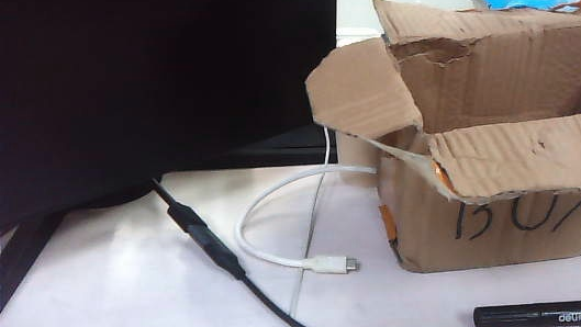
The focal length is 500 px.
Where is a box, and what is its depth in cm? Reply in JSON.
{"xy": [533, 131], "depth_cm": 27.0}
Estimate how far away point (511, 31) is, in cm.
35.6
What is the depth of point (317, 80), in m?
0.315
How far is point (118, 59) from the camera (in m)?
0.317
